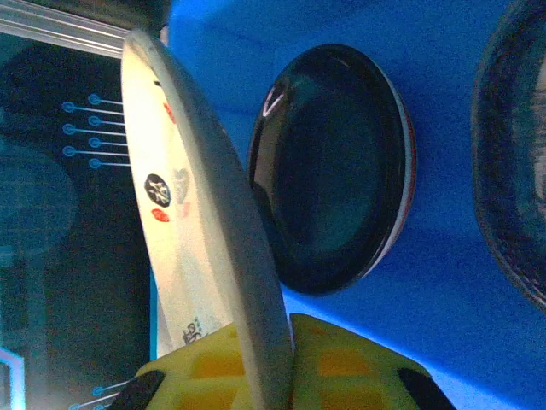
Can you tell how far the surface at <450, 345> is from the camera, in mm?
176 mm
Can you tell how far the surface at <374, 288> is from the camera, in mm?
213 mm
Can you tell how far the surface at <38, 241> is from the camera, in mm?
552 mm
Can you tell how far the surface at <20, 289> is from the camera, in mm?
544 mm
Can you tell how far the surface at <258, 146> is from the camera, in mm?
255 mm
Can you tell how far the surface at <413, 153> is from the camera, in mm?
163 mm
